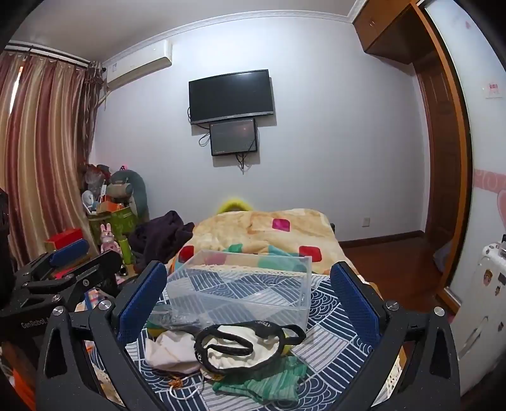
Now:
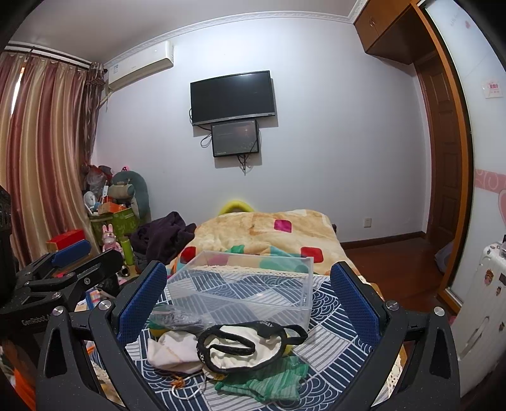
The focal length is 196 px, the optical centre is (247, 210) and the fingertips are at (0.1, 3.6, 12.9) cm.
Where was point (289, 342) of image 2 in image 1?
[288, 342]
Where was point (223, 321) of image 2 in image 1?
[221, 321]
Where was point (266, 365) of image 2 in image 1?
[264, 365]
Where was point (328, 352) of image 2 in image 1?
[326, 353]
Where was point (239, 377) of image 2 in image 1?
[237, 378]
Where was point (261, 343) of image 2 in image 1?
[259, 343]
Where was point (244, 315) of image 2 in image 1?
[242, 314]
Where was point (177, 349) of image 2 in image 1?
[175, 349]
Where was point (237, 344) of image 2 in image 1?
[234, 344]
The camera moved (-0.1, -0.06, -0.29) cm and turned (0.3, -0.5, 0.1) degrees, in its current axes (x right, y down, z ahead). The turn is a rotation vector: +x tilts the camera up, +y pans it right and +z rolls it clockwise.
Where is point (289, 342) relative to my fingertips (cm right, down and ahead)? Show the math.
Same point in image 1: (288, 342)
Lens distortion: too large to triangulate
Depth by eye: about 18.6 cm
Right of the camera: about 5.0 cm
Down from the camera: about 15.5 cm
Offset = (right, down, depth) - fingertips = (5.0, 15.5, 18.6) - (0.1, 3.6, 12.9) = (4.9, 11.9, 5.7) cm
Between the fingers? no
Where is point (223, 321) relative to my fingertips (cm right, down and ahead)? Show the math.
Same point in image 1: (221, 321)
Lens distortion: too large to triangulate
Depth by eye: about 29.2 cm
Right of the camera: about -4.0 cm
Down from the camera: about 18.9 cm
Offset = (right, down, depth) - fingertips = (-4.0, 18.9, 29.2) - (0.1, 3.6, 12.9) = (-4.1, 15.3, 16.3) cm
Between the fingers? no
